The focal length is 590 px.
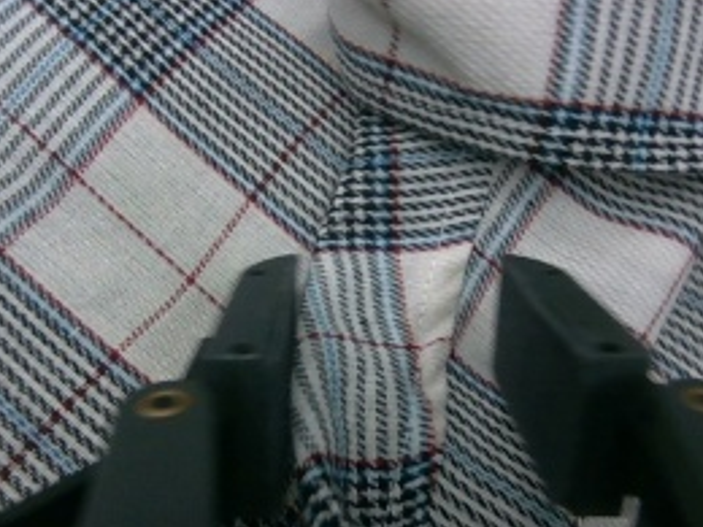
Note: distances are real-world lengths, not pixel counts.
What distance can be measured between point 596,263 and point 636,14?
0.040 m

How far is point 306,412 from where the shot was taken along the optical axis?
0.087 m

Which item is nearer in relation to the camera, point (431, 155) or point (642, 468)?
point (642, 468)

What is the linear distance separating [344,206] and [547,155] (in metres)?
0.034

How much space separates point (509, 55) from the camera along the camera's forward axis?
9.3 cm

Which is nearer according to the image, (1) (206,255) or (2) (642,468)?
(2) (642,468)

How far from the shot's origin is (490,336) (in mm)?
95

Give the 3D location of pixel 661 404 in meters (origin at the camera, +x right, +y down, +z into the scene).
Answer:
(0.035, 0.016, 0.067)

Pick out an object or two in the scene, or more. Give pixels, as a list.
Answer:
- collar band [590, 87]

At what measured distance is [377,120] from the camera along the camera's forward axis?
107 mm

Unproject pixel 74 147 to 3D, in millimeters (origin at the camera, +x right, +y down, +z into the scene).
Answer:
(-60, -25, 126)

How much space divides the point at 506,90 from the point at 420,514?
0.218 feet

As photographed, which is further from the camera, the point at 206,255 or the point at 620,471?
the point at 206,255

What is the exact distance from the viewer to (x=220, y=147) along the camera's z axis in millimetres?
127

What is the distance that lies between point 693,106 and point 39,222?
0.407 ft

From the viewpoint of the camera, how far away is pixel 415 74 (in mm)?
98

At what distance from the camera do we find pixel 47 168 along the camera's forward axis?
12.4 cm

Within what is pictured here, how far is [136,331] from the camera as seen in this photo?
0.360 ft
